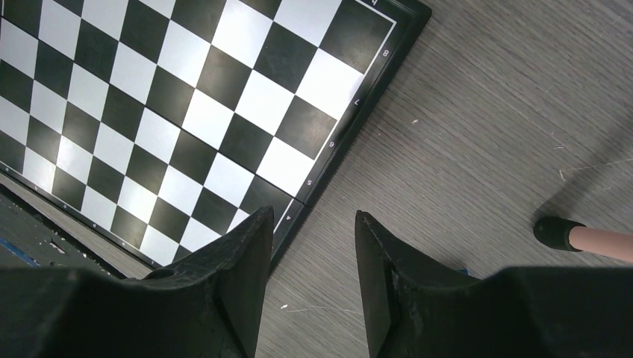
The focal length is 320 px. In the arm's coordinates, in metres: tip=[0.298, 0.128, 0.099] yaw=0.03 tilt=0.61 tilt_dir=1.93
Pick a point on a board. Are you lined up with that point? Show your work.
Board: pixel (224, 97)
Where the gripper would land, going straight down: (339, 171)
Gap right in the image ≈ -0.079 m
Gap up in the image ≈ 0.048 m
Image right, in the arm's axes = (cos(yaw), sin(yaw)) = (cos(0.03), sin(0.03)) = (1.000, 0.030)
Image up, in the arm's axes = (-sin(yaw), cos(yaw)) = (-0.030, 1.000)
Move = gap right × image right + gap up × image up = -0.079 × (1.000, 0.030) + 0.048 × (-0.030, 1.000) = (-0.080, 0.046) m
New position = tip + move = (0.298, 0.128) + (-0.080, 0.046) = (0.218, 0.174) m
Distance to move = √((-0.080)² + 0.046²) = 0.092 m
Lined up (within 0.02 m)? 0.092 ≥ 0.02, so no
